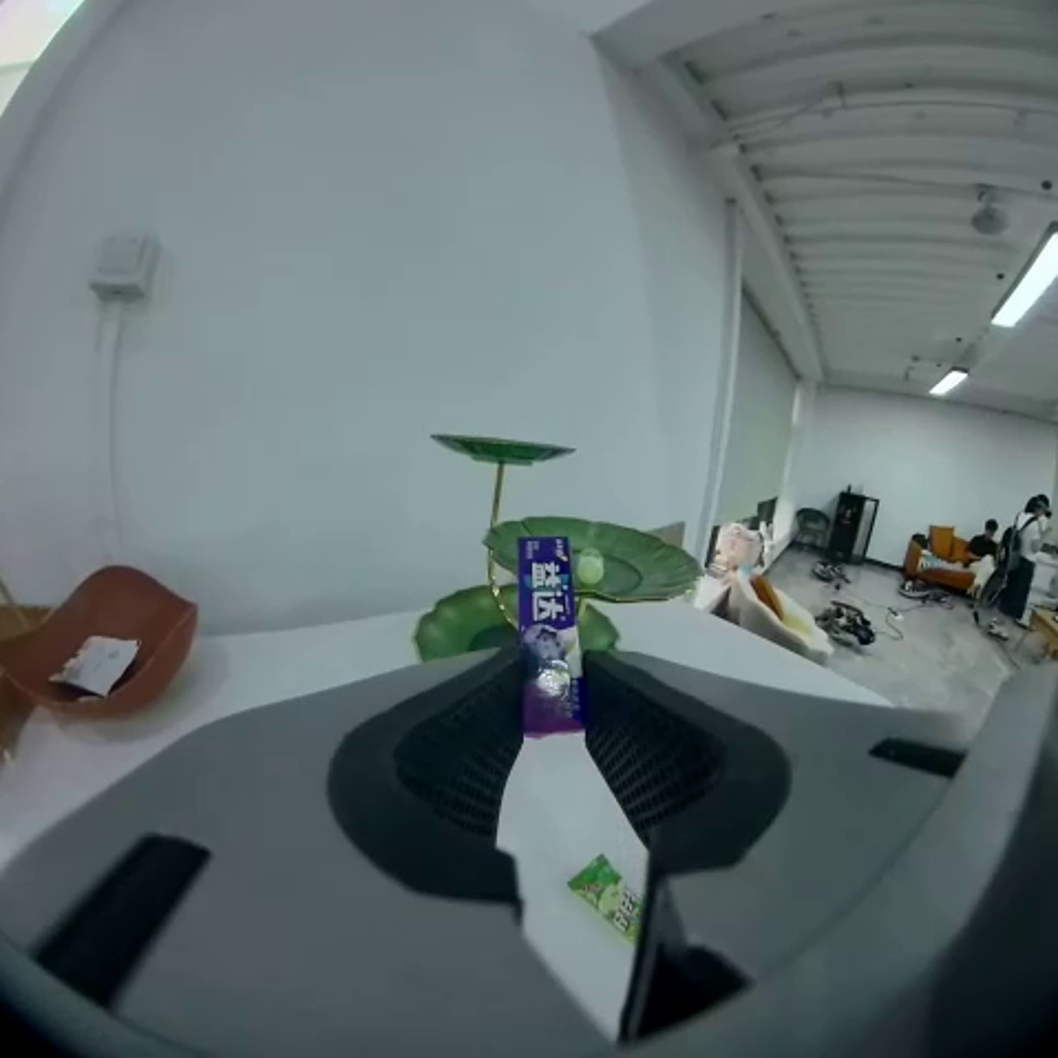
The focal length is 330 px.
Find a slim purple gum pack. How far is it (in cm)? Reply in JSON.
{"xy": [553, 703], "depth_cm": 10.0}
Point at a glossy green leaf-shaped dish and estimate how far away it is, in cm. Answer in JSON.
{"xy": [646, 568], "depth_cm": 32.4}
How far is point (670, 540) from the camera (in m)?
1.37
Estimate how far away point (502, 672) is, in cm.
9.1
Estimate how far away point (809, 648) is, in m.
1.60
